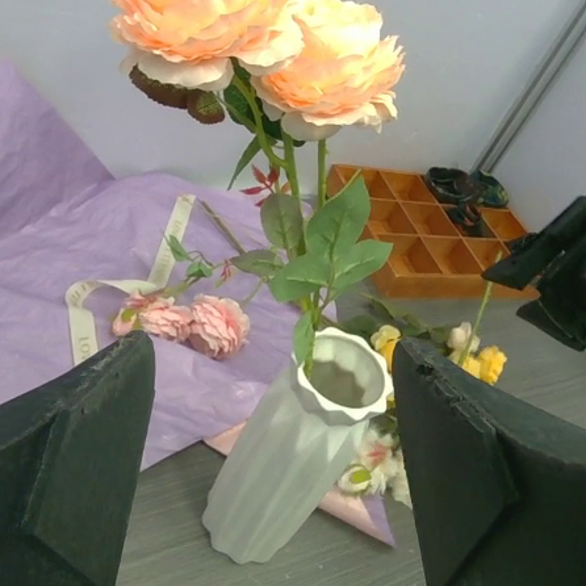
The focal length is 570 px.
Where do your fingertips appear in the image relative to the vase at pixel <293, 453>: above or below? In the image, the fingertips are above the vase at pixel <293, 453>.
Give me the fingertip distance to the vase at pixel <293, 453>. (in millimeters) Around 250 mm to the vase at pixel <293, 453>.
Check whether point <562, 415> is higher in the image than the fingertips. No.
